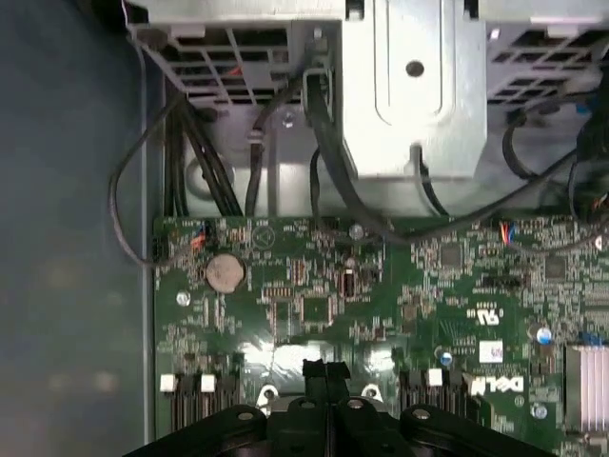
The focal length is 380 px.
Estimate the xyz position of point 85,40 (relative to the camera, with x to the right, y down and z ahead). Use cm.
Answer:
(-8.6, -7.6, 14.7)

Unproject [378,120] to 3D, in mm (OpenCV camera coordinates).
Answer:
(24, -37, 124)

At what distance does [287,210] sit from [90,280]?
0.11 m

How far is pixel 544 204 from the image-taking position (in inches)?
8.67

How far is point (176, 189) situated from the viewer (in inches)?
8.67

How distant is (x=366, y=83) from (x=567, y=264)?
165 millimetres

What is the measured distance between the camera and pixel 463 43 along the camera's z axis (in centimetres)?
12.4

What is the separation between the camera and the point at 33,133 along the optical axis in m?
0.12

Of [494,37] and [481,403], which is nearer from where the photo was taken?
[494,37]

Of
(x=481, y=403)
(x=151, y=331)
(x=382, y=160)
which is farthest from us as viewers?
(x=151, y=331)

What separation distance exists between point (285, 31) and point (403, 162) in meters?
0.06

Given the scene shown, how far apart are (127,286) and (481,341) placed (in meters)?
0.19

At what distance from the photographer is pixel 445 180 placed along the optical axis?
0.13 m

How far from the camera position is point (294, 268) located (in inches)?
8.16

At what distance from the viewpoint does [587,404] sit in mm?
198

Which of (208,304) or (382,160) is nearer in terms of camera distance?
(382,160)

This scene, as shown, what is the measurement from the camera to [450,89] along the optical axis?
4.89 inches

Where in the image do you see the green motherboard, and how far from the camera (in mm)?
(314, 285), 207 mm
